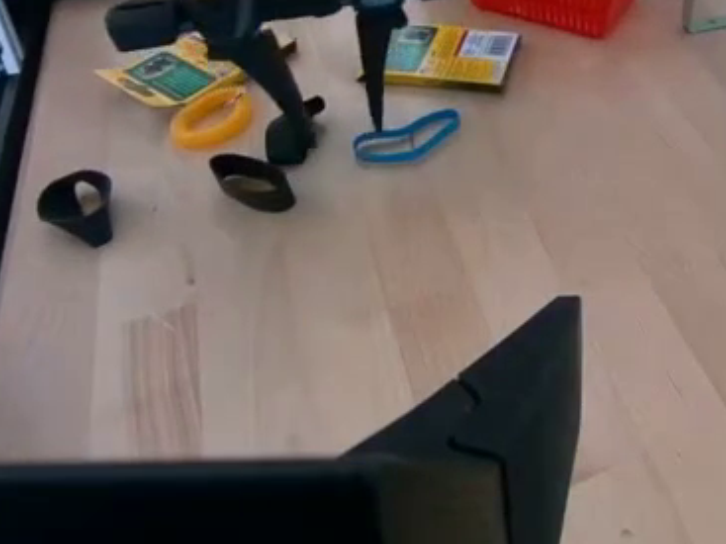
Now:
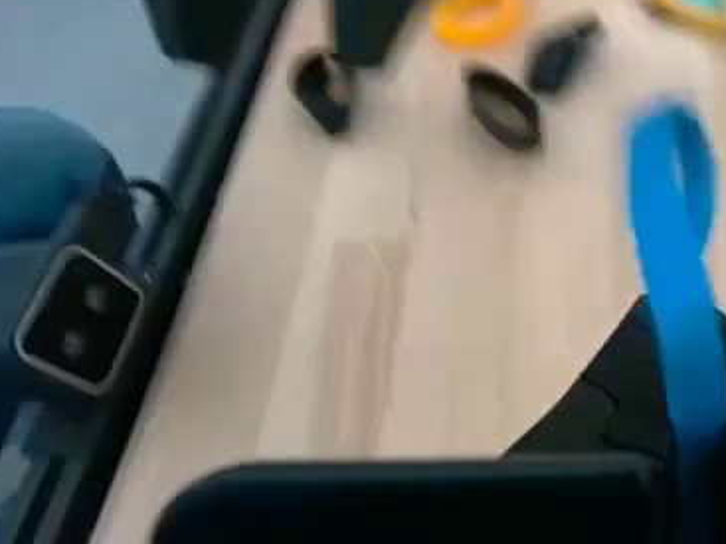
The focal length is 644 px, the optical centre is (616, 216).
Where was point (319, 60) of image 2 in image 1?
[68, 187]
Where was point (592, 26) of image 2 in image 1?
[317, 104]
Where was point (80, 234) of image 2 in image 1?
out of view
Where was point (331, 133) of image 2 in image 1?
[94, 242]
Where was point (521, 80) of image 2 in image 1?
[264, 157]
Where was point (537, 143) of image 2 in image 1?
[291, 202]
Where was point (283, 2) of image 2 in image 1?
[12, 153]
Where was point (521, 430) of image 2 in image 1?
[324, 401]
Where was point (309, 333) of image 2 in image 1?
[114, 396]
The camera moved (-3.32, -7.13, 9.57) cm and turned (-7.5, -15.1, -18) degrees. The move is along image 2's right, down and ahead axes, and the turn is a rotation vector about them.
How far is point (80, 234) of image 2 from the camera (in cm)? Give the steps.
In image 1: out of view, so can't triangulate
Depth ≈ 24.4 cm
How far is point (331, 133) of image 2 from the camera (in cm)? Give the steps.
In image 1: (94, 242)
Lens distortion: small
Corrected for the turn = (94, 242) rotated by (7.5, 15.1, 18) degrees = (349, 44)
Parallax in y = 44 − 133 = -89 px
Pixels from centre = 44 − 216 = -172 px
Depth = (focal length × move down − pixels from centre × move ahead) ÷ parallax = (644 × (-7.13) − (-172) × 9.57) ÷ (-89) = (-4591.72 − (-1646.04)) ÷ (-89) = -2945.68 ÷ (-89) = 33.1 cm
